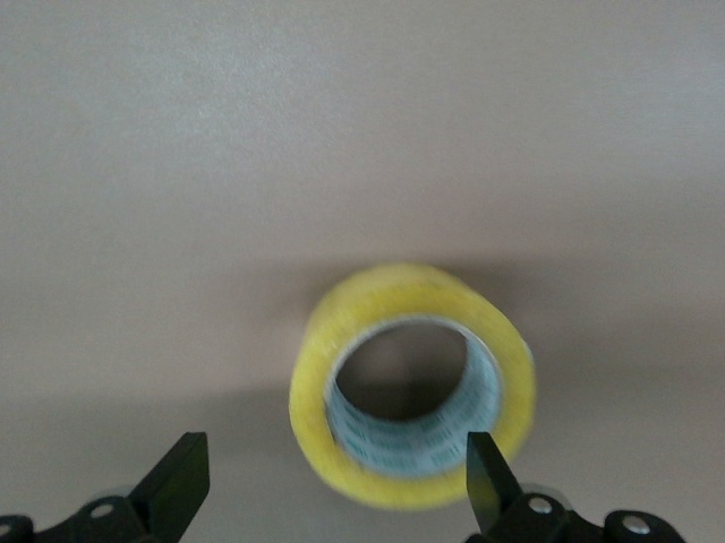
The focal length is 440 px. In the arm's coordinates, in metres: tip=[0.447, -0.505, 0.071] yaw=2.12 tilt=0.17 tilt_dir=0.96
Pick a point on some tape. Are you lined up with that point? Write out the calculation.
Tape: pixel (389, 464)
Going straight down, the gripper lands at: (338, 413)
Offset right in the picture ≈ 0.022 m
Offset up in the picture ≈ -0.029 m
Picture right, in the arm's axes = (cos(yaw), sin(yaw)) = (cos(2.12), sin(2.12)) = (-0.522, 0.853)
Picture up, in the arm's axes = (-sin(yaw), cos(yaw)) = (-0.853, -0.522)
Move = offset right * picture right + offset up * picture up = 0.022 * (-0.522, 0.853) + (-0.029) * (-0.853, -0.522) = (0.013, 0.034) m
New position = tip + move = (0.447, -0.505) + (0.013, 0.034) = (0.460, -0.471) m
Length of the move = sqrt(0.013^2 + 0.034^2) = 0.036 m
Lined up (within 0.02 m)? 0.036 >= 0.02, so no
